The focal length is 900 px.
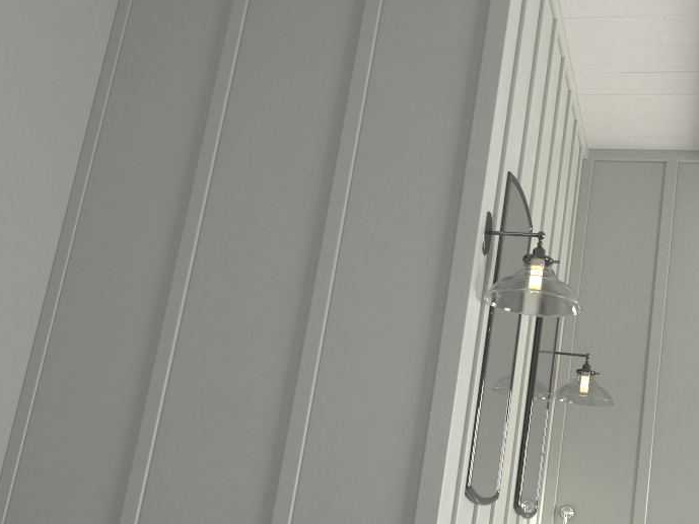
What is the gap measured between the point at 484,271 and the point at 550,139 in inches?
39.3

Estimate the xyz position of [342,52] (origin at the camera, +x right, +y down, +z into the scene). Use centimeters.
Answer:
(-2, -55, 240)

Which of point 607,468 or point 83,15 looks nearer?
point 83,15

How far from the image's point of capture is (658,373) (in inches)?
140

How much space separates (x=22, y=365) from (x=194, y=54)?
983mm

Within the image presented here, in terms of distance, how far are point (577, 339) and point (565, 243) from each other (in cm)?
42

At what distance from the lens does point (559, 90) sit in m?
3.13

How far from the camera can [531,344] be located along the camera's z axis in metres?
2.91

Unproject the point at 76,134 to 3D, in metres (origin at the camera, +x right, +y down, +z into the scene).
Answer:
(-0.77, -0.36, 2.56)

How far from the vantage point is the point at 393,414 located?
205cm

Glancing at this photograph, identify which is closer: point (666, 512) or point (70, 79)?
point (70, 79)

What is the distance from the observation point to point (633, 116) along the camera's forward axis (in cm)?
359

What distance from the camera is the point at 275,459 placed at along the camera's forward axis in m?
2.11

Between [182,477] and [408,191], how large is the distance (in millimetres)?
896

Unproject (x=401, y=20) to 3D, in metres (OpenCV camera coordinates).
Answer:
(0.14, -0.63, 2.37)

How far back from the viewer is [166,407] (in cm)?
225

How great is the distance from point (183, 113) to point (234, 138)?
193 millimetres

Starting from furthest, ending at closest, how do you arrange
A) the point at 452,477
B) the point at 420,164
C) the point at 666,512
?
the point at 666,512 → the point at 420,164 → the point at 452,477

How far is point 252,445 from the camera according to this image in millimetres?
2141

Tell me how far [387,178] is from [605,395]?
5.02 ft

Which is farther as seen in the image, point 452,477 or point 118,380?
point 118,380

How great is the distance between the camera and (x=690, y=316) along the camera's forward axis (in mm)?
3607

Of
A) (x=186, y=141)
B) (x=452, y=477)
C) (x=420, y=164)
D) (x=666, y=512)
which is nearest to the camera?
(x=452, y=477)
